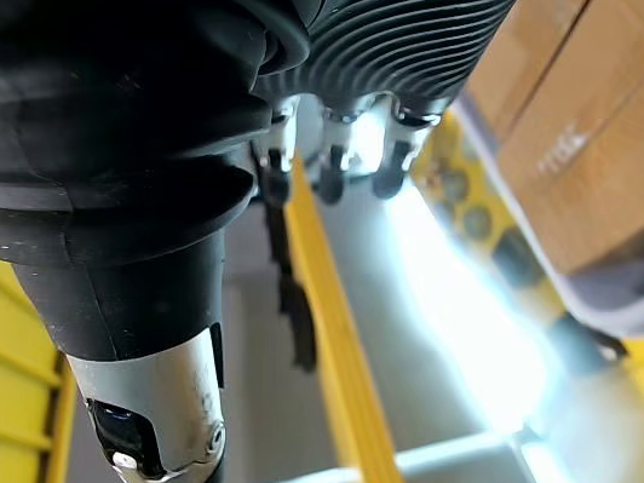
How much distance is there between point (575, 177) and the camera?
333 mm

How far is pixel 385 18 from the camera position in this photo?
0.08 metres

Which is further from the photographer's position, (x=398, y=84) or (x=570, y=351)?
(x=570, y=351)

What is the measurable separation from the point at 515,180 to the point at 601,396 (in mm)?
549

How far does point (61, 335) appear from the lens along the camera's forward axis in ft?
0.20

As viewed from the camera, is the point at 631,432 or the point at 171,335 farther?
the point at 631,432

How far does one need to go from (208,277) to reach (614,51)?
13.28 inches

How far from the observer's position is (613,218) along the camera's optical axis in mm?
306

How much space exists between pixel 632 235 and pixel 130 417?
0.36 meters

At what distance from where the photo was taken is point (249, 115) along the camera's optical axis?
0.195 ft

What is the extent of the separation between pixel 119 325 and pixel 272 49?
5.3 cm

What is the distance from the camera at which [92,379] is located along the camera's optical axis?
6.3 centimetres

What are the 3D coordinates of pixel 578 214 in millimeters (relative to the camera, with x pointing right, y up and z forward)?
(217, 21, 337)

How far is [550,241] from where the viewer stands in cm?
37.6

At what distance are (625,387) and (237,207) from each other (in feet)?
2.74

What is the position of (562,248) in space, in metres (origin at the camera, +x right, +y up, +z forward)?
(0.222, -0.008, 0.364)

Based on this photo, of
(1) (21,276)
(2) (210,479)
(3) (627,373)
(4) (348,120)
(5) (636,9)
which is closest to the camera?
(1) (21,276)

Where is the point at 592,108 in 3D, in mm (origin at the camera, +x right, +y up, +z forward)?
(204, 100, 305)

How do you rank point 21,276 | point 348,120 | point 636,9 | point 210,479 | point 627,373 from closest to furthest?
point 21,276 < point 210,479 < point 348,120 < point 636,9 < point 627,373

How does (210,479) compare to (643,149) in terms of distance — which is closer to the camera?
(210,479)

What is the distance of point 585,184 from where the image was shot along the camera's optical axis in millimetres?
325

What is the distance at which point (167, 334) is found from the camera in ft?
0.20

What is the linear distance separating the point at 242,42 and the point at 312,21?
0.063ft
